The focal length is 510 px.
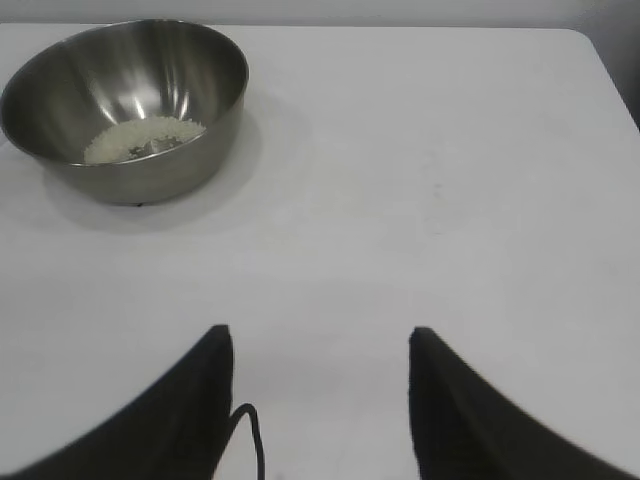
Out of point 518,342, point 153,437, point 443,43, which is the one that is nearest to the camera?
point 153,437

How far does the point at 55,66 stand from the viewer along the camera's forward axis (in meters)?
0.484

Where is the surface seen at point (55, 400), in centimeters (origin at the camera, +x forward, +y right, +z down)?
(34.9, -18.0, 11.6)

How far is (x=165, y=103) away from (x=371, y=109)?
0.714ft

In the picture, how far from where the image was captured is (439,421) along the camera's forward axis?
0.318ft

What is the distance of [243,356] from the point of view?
1.200 feet

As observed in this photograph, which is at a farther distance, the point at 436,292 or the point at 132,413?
the point at 436,292

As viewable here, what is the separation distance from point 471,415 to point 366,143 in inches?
17.62

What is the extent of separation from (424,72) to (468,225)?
0.234 metres

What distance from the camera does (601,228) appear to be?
43.4 centimetres

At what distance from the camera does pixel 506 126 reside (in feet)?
1.721

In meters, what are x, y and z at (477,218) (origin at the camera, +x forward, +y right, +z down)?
(0.445, 0.133, -0.009)

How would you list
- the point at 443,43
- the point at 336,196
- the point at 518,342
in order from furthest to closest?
the point at 443,43 → the point at 336,196 → the point at 518,342

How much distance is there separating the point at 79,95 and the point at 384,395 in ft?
1.319

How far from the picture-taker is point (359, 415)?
1.104 ft

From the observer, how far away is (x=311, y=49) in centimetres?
63.3

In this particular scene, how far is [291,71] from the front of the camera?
1.976 ft

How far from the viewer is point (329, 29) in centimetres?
66.5

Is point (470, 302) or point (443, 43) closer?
point (470, 302)

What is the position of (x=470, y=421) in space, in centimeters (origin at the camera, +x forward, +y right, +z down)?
(8.2, 2.3, 3.0)

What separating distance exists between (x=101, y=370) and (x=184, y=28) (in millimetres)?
337

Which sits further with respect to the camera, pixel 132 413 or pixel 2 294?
pixel 2 294

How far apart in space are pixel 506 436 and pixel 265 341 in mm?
308
